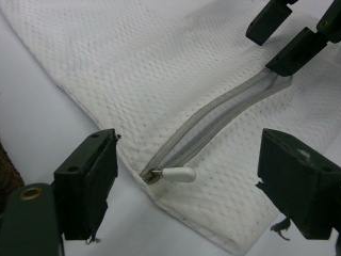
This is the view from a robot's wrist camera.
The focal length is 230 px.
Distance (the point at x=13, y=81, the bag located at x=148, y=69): 0.111 m.
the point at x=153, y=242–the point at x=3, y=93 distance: 0.156 m.
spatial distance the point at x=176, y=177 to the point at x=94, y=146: 0.070 m.
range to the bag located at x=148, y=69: 0.212 m.
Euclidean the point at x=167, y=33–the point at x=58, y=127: 0.147 m.
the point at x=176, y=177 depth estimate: 0.141 m.
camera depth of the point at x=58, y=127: 0.166 m.
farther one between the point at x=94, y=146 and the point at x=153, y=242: The point at x=153, y=242.
